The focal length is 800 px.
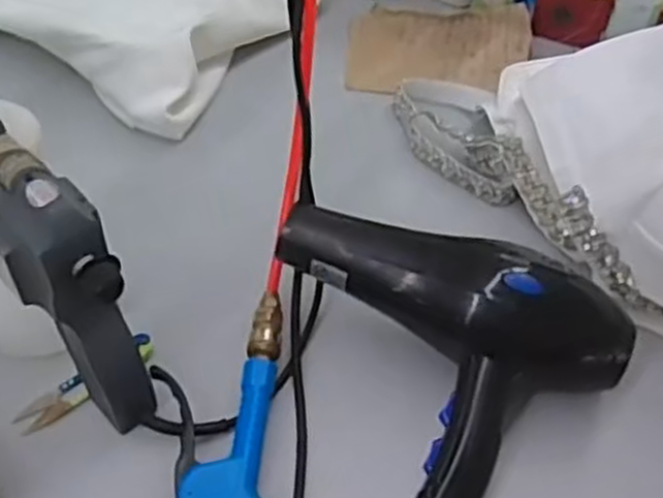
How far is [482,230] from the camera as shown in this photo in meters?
0.677

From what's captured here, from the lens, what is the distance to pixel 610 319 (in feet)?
1.723

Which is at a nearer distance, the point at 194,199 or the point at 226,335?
the point at 226,335

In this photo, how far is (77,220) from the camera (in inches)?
16.41

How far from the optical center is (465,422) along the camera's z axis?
1.657ft

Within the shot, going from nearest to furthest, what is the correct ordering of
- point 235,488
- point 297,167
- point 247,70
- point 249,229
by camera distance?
point 235,488
point 297,167
point 249,229
point 247,70

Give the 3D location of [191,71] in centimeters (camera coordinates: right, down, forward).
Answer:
(-12.6, -15.9, 71.5)

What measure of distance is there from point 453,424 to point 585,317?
0.357ft

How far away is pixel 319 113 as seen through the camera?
76.2cm

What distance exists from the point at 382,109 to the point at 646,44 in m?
0.239

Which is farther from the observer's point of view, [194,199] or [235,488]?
[194,199]

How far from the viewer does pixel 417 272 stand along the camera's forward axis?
52.9 cm

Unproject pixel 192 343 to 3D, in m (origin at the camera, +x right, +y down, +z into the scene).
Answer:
(-0.108, 0.073, 0.618)

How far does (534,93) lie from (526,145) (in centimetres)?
4.3

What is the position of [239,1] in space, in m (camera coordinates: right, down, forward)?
(-0.089, -0.237, 0.767)

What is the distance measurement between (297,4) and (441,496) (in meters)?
0.332

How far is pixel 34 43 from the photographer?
782 mm

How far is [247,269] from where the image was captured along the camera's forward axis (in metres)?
0.665

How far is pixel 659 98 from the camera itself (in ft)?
1.901

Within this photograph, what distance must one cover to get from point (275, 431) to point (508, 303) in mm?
176

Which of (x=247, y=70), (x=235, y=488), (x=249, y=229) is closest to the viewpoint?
(x=235, y=488)

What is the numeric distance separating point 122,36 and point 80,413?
36.0cm
